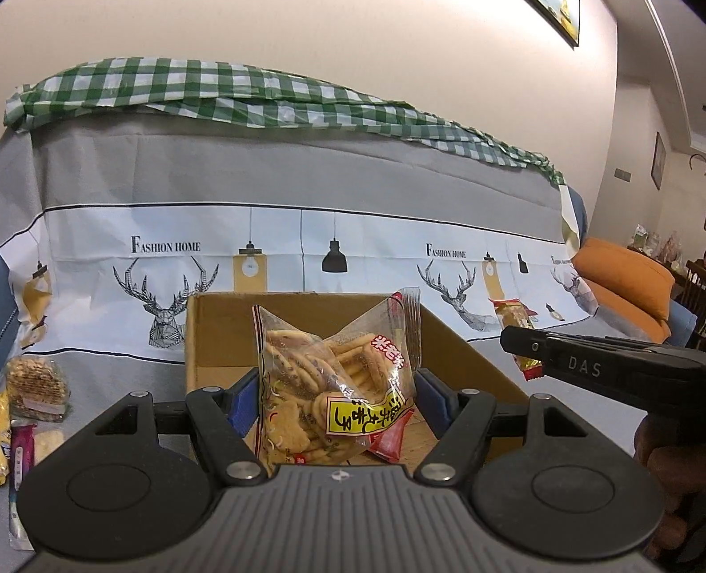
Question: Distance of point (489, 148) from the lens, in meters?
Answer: I'd say 0.845m.

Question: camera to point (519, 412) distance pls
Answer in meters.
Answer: 0.085m, roughly.

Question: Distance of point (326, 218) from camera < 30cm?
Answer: no

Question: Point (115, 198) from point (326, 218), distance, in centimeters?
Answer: roughly 39.9cm

